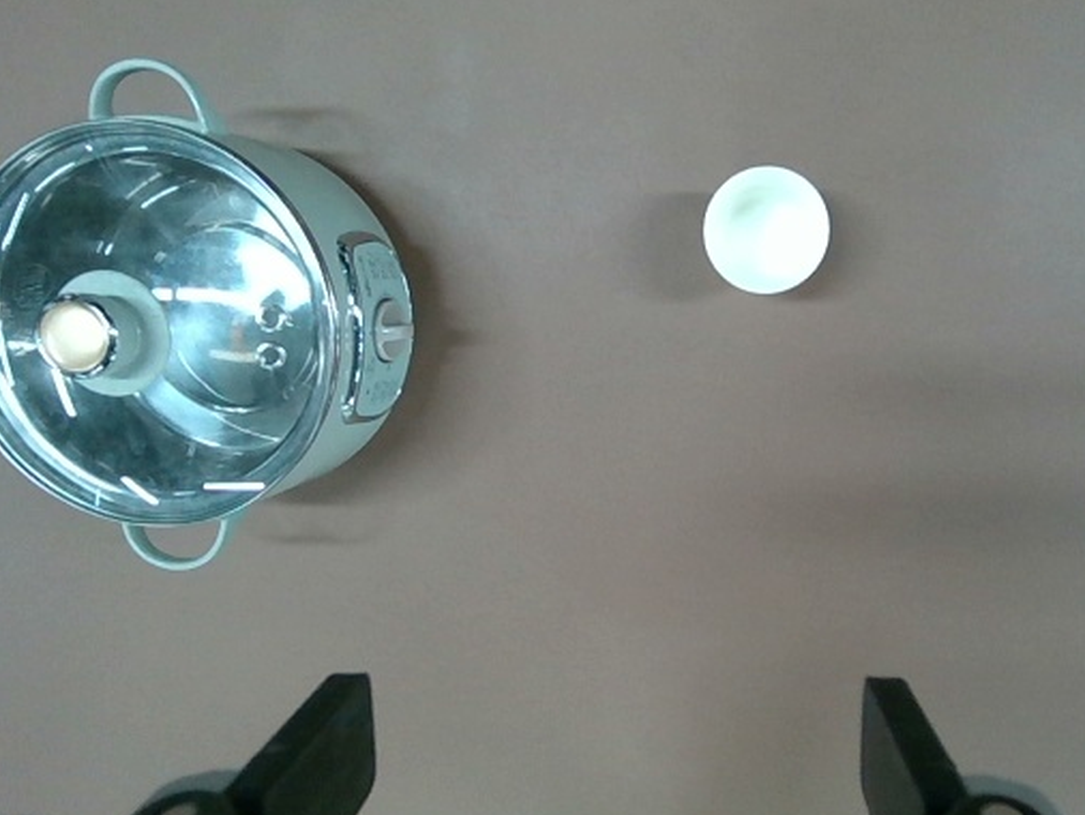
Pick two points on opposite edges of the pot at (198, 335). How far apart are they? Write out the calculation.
Real size ≈ 26.0 cm
Opposite edges: (20, 468), (320, 168)
Size in the image = sqrt((320 - 20)^2 + (468 - 168)^2) = 424 px
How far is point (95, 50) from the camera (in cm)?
59.8
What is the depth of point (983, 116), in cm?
57.2
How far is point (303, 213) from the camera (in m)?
0.49
